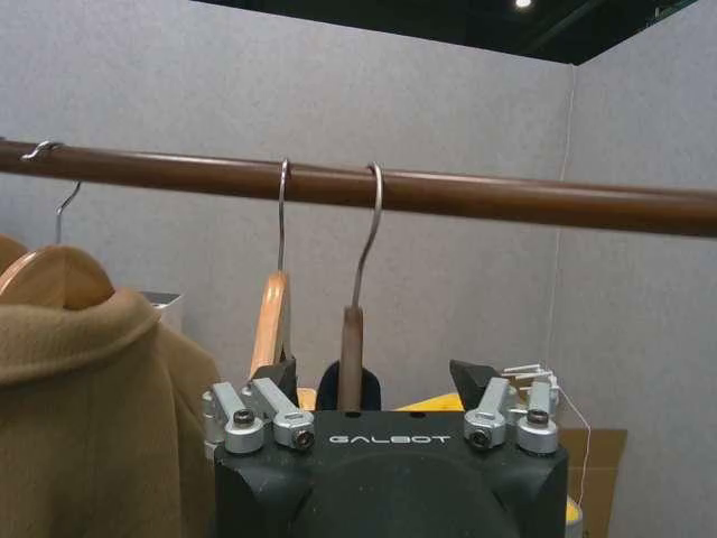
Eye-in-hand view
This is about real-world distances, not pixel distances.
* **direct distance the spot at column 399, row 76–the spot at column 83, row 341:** 72.6 centimeters
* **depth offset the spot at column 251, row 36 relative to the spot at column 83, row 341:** 50.2 centimeters
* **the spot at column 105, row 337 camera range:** 28.8 centimeters
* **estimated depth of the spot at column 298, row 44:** 77.9 centimeters
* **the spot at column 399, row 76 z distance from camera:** 79.3 centimeters
